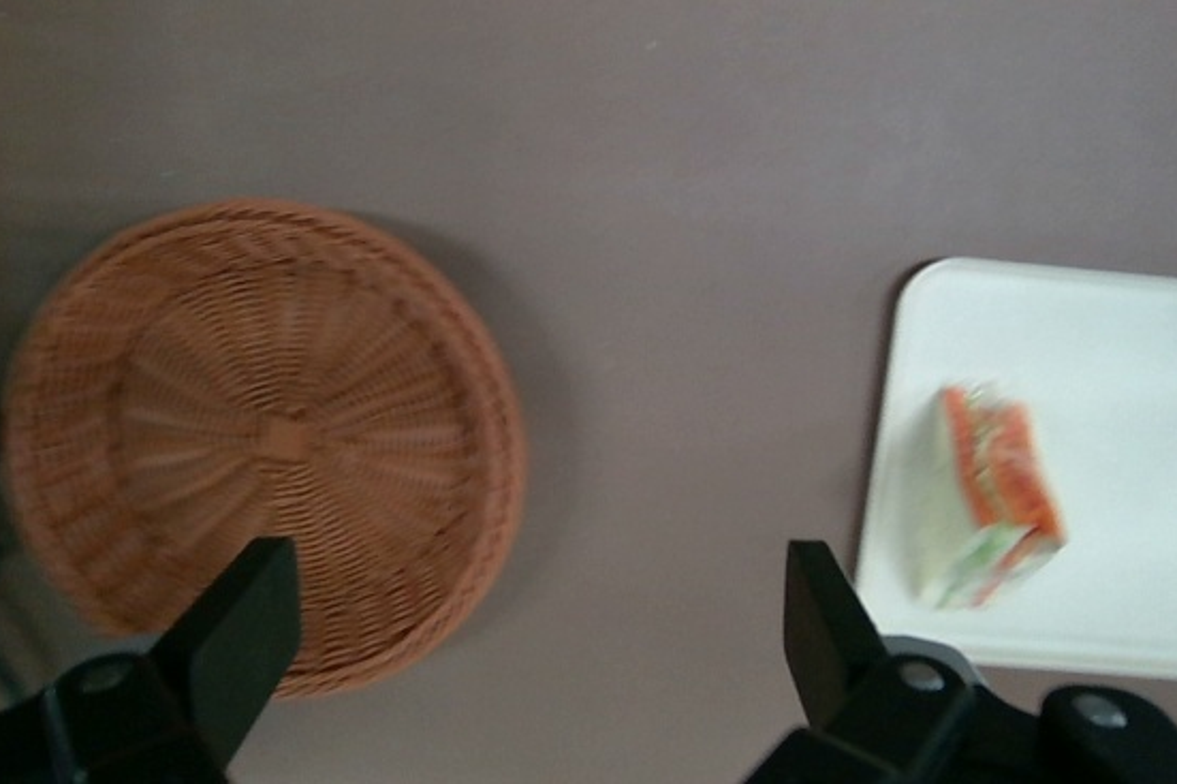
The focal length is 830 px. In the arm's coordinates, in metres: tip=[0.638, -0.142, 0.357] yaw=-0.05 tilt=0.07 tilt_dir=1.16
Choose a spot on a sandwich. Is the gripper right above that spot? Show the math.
Sandwich: at (992, 494)
Where the gripper would land: (574, 307)
Gap right in the picture ≈ 0.227 m
Gap up in the picture ≈ -0.095 m
Picture right, in the arm's axes = (cos(yaw), sin(yaw)) = (cos(-0.05), sin(-0.05)) = (0.999, -0.050)
Picture up, in the arm's axes = (-sin(yaw), cos(yaw)) = (0.050, 0.999)
Move = gap right × picture right + gap up × picture up = 0.227 × (0.999, -0.050) + (-0.095) × (0.050, 0.999) = (0.222, -0.106) m
New position = tip + move = (0.638, -0.142) + (0.222, -0.106) = (0.860, -0.248) m
Length of the move = √(0.222² + (-0.106)²) = 0.246 m
Lined up (within 0.02 m)? 0.246 ≥ 0.02, so no
